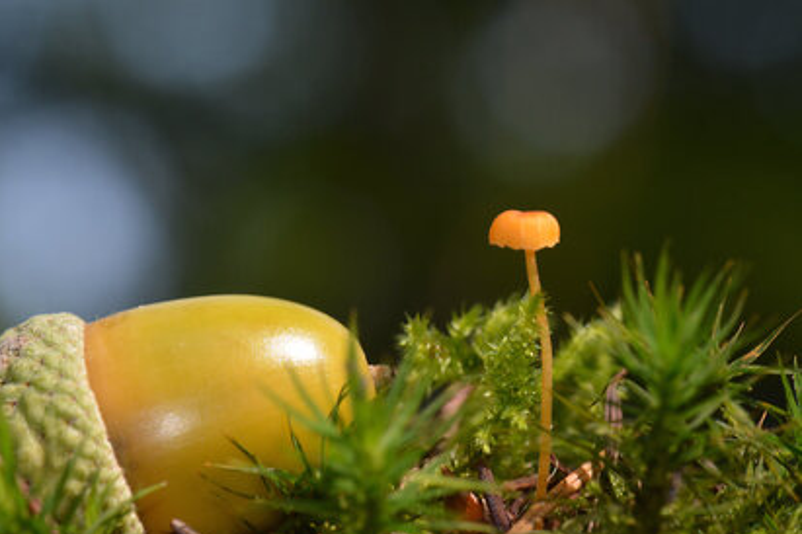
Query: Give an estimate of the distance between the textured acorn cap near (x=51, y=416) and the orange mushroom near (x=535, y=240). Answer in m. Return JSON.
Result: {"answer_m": 0.037}
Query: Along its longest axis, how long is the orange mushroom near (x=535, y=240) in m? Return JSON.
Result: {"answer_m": 0.020}
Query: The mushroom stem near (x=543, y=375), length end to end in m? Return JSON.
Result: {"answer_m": 0.018}
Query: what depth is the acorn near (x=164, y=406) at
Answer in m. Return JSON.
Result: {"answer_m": 0.094}
